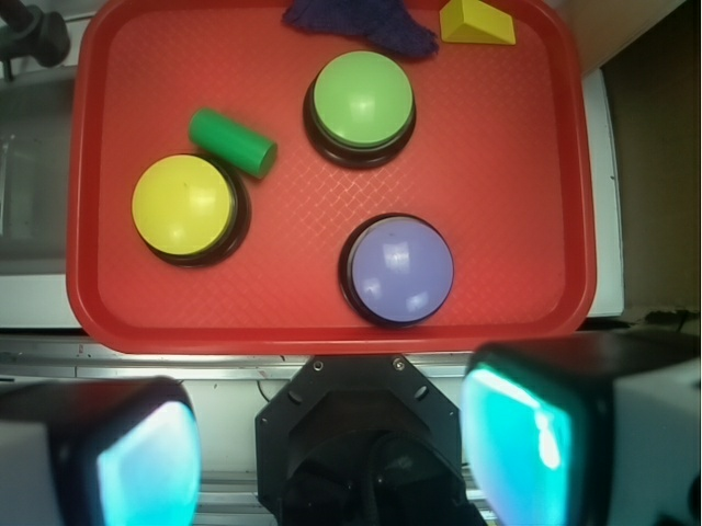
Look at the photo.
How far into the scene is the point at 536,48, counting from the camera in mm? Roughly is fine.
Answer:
295 millimeters
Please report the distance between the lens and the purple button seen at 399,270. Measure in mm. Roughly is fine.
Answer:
249 millimeters
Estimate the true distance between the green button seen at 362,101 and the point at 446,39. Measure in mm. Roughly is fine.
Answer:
112 millimeters
